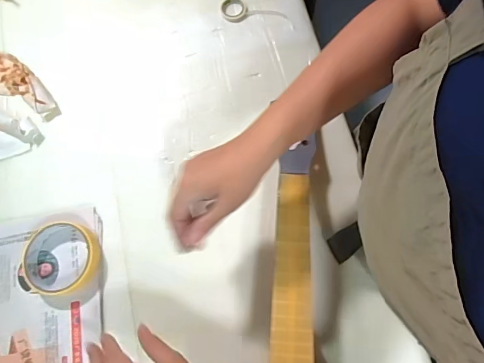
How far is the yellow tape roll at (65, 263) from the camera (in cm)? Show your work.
Edge pixels: (21, 258), (102, 258)
True size ≈ 9.8 cm
Size in the image = 102 - 21 = 81 px
Focal length ≈ 390 px
Distance from the camera = focal length × true size / size in the image = 390 × 9.8 / 81 = 47.2 cm
